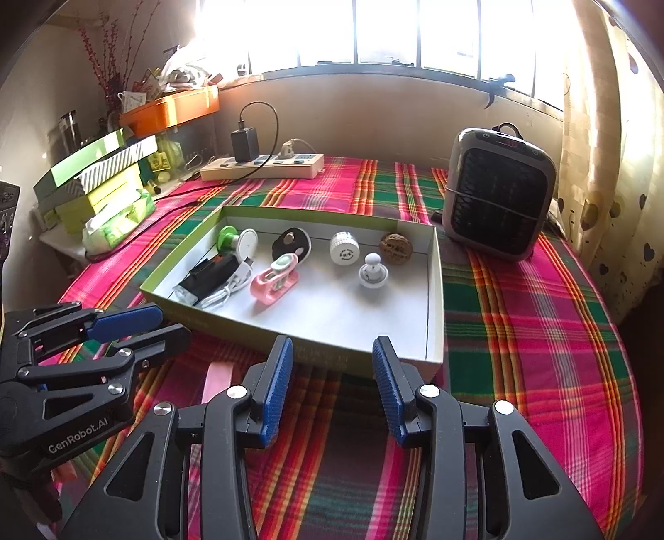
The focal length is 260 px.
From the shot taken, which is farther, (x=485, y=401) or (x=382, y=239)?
(x=382, y=239)

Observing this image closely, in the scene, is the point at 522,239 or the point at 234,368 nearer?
the point at 234,368

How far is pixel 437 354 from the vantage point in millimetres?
137

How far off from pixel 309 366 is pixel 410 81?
1.867 ft

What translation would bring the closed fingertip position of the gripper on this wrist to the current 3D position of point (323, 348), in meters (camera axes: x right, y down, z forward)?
(-0.005, 0.004, 0.014)

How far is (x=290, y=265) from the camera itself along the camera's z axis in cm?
21.3

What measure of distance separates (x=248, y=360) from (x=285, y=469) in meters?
0.083

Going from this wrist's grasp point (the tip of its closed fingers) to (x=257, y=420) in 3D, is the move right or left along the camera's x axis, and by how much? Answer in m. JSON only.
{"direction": "left", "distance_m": 0.024}

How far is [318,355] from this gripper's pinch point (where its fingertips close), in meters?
0.026

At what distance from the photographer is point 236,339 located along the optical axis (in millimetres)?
171

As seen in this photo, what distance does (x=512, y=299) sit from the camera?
0.202m

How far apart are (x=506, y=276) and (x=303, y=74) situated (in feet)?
1.922

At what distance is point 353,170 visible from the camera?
0.448 meters

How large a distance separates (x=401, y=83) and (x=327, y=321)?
52.6 centimetres

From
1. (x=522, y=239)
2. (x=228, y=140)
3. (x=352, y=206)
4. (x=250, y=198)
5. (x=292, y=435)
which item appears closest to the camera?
(x=292, y=435)

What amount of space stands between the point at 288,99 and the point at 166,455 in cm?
66.5

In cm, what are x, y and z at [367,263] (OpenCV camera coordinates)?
(3.0, -1.2, 20.0)

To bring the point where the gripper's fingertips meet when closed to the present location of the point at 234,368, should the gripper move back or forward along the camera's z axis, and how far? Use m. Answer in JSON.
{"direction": "forward", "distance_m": 0.019}

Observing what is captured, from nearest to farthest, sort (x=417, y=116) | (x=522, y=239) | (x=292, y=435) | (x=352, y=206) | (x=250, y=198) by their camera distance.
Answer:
(x=292, y=435), (x=522, y=239), (x=352, y=206), (x=250, y=198), (x=417, y=116)

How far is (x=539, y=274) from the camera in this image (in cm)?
22.6

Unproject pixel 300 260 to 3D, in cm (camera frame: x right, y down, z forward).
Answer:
(-2.7, -1.6, 22.6)

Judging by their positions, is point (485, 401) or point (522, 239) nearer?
point (485, 401)

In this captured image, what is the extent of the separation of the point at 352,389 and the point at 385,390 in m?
0.072

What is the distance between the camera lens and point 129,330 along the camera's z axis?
0.126 meters

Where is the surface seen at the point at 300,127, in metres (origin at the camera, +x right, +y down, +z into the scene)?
(-0.072, -0.367, 0.543)

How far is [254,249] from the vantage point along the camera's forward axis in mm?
252

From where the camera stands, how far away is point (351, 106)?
0.484m
